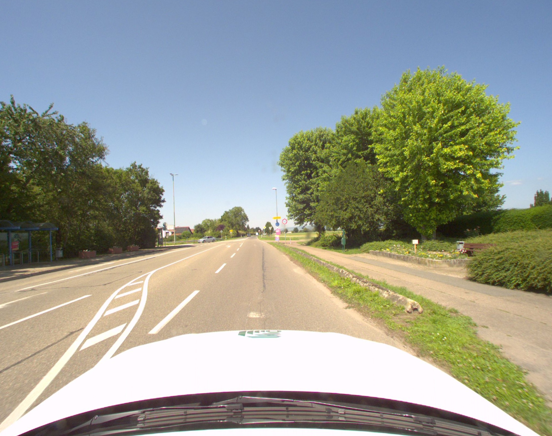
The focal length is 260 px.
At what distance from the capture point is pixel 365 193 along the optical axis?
21.1 metres

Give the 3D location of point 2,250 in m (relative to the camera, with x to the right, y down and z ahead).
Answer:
(-18.46, 2.16, 16.38)

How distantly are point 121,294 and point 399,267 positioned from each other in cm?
1029

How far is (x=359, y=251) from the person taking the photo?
20102 millimetres

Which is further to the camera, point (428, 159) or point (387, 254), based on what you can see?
point (428, 159)

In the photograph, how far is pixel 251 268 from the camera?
35.4ft

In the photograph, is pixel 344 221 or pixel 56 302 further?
pixel 344 221

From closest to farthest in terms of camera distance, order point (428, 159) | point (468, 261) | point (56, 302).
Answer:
point (56, 302) < point (468, 261) < point (428, 159)

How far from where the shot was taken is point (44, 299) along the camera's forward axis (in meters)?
6.41

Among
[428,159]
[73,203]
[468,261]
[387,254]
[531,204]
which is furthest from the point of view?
[73,203]

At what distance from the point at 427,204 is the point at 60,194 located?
26570 millimetres

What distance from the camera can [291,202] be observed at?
33762 mm

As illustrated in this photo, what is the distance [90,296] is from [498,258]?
36.0 feet

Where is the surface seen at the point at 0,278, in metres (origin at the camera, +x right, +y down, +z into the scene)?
(-12.01, 2.59, 10.55)

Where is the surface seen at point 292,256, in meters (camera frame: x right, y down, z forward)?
(0.90, 2.16, 14.95)

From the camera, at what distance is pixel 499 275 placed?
7.61m

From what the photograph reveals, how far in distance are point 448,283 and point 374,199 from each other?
1669 cm

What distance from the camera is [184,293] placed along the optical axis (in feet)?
20.8

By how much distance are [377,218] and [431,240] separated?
431cm

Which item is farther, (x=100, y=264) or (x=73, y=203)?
(x=73, y=203)

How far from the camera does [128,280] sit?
8781 millimetres

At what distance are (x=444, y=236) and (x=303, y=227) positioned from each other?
16.7 metres

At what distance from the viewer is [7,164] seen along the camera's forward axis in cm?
1615
